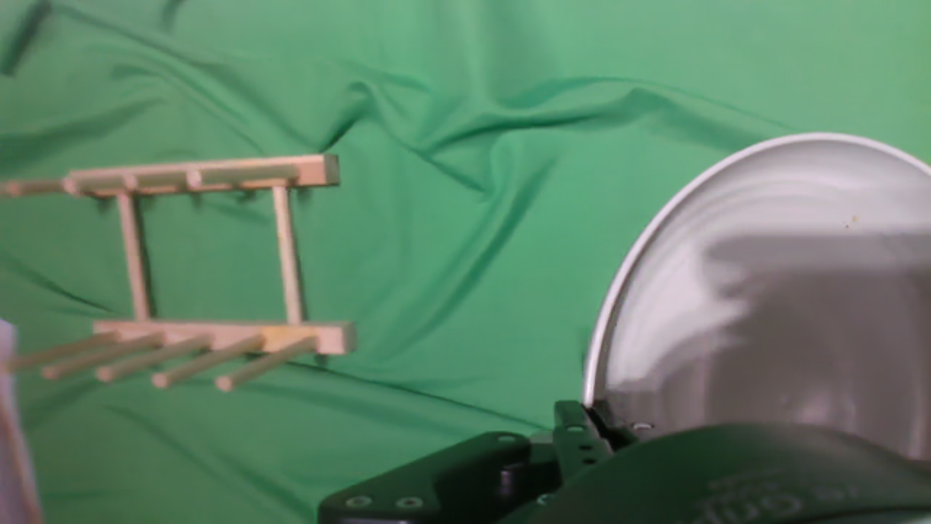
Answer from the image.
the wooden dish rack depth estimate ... 442 millimeters
